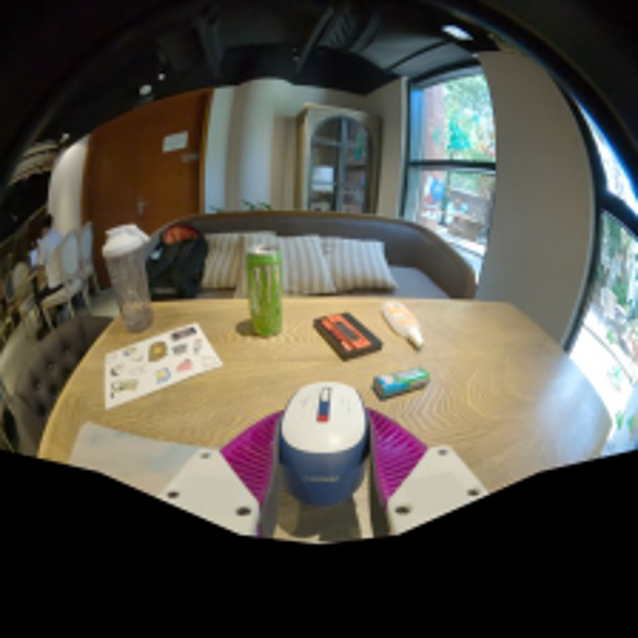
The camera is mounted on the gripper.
Q1. What is the depth value of the surface at (178, 351) (cm)? Roughly is fine.
A1. 38

Q2. what is distance between the surface at (314, 266) and the surface at (178, 351)
(in cm) Roughly is fine.
A2. 88

Q3. Does the camera see the surface at (215, 132) at a greater distance than the surface at (314, 266)?
A3. Yes

Q4. For the surface at (388, 306) and the surface at (155, 186), whose distance to the camera is larger?
A4. surface at (155, 186)

Q5. Measure how far the surface at (203, 246) and the surface at (306, 160) are from each other. (in cm) Roughly is fine.
A5. 153

Q6. How far back is the surface at (306, 160) relative to the surface at (203, 246), as seen by the camera (cm)? Roughly is fine.
A6. 85

